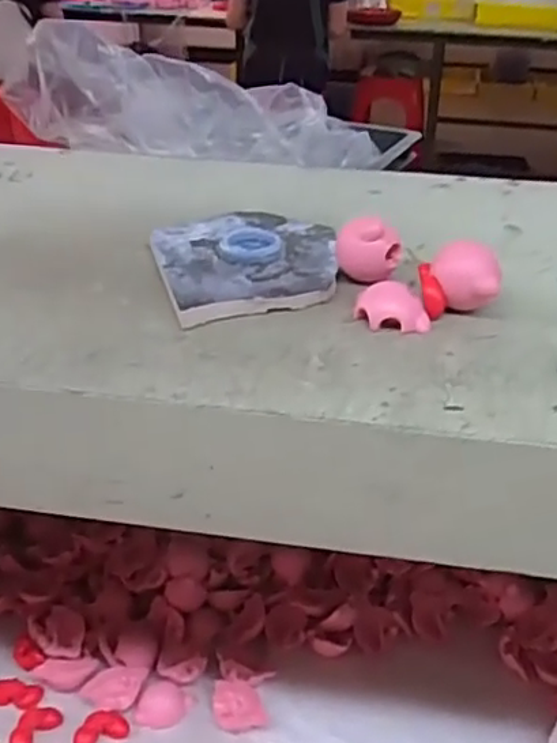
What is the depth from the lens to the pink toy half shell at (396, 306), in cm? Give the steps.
Edge pixels: (353, 314), (430, 319)
True span across the view ≈ 3.2 cm
Span in pixels = sqrt((430 - 353)^2 + (319 - 314)^2) = 77 px
Focal length ≈ 780 px
Depth = focal length * true span / span in pixels = 780 * 3.2 / 77 = 32.4 cm
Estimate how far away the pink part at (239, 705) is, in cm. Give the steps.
Edge pixels: (212, 706), (264, 706)
True span across the view ≈ 3.1 cm
Span in pixels = 264 - 212 = 52 px
Depth = focal length * true span / span in pixels = 780 * 3.1 / 52 = 46.5 cm
